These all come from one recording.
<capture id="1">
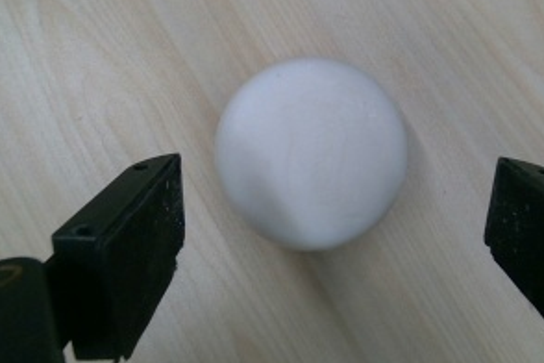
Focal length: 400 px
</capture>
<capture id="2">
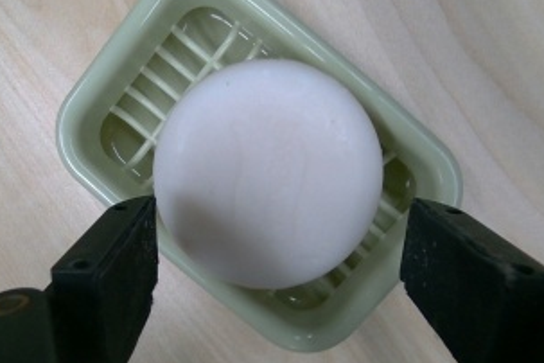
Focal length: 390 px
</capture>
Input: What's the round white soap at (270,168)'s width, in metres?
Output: approximately 0.064 m
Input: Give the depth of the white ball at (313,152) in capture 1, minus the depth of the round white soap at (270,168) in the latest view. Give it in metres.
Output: 0.024 m
